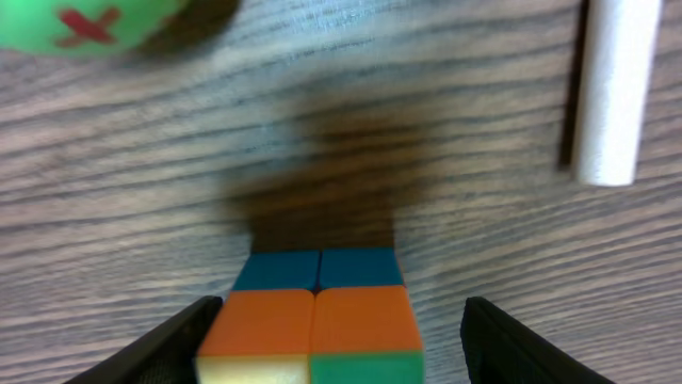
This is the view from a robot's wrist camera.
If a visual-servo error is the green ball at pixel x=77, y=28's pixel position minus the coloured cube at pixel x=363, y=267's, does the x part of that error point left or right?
left
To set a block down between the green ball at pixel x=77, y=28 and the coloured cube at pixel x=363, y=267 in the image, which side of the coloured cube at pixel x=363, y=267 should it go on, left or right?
left
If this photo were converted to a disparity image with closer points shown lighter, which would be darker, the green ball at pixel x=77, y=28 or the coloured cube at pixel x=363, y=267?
the coloured cube
